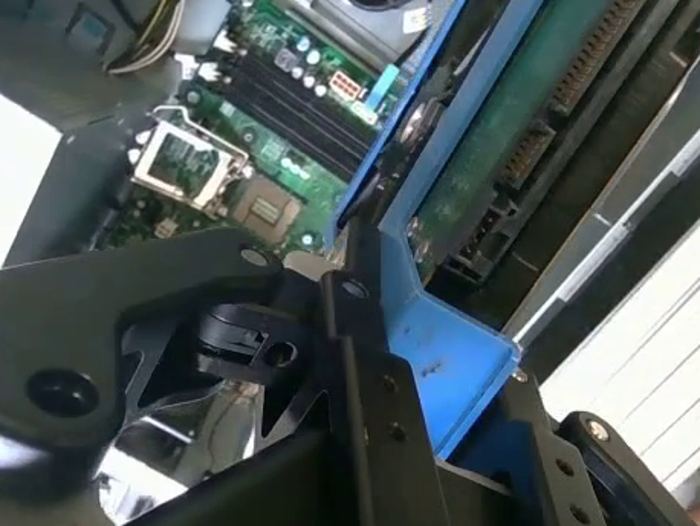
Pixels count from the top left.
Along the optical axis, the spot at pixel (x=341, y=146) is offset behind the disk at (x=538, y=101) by 29.2 centimetres.
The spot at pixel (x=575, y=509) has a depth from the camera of 8.3 centimetres.
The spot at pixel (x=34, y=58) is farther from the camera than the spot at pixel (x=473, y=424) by 22.5 centimetres.
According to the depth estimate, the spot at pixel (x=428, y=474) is 7.6 centimetres from the camera.
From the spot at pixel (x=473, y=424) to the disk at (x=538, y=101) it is 6.8 centimetres.
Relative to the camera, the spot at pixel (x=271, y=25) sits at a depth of 39.8 centimetres.
